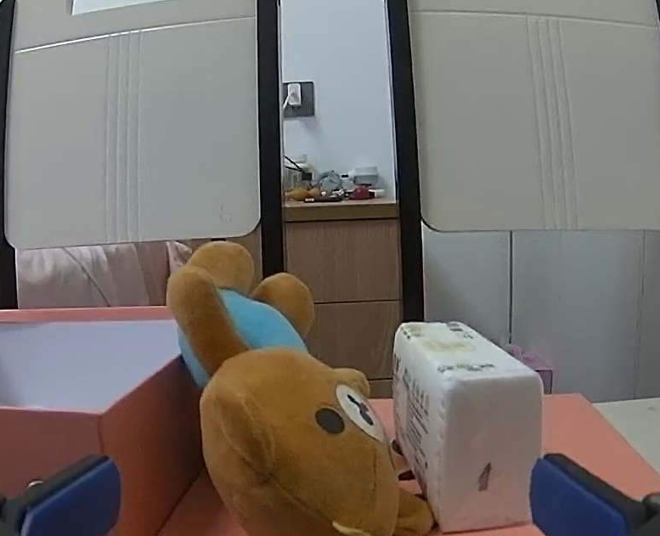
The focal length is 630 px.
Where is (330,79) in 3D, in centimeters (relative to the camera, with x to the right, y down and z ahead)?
(0.1, -46.2, 150.9)

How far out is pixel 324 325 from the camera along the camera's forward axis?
44.65 inches

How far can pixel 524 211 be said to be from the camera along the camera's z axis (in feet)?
2.06

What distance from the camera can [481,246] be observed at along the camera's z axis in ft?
5.14

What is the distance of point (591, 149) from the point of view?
2.059ft

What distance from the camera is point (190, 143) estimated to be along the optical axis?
2.115ft

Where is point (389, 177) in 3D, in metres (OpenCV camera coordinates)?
(0.144, -0.220, 1.533)

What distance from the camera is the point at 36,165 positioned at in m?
0.65

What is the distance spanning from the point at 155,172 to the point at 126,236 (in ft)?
0.24

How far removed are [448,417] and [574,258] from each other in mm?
904

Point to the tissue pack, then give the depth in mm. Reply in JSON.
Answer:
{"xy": [465, 420], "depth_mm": 310}

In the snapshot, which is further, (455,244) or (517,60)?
(455,244)

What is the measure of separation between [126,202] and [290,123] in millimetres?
924

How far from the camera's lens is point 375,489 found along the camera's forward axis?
0.28m

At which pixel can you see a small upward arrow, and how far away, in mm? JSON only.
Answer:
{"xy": [483, 476], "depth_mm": 314}

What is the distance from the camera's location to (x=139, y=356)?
2.018 feet

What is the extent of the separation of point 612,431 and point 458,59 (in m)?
0.40

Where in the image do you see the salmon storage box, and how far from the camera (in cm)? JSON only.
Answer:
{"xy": [2, 433], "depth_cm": 27.5}

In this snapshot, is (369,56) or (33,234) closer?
(33,234)
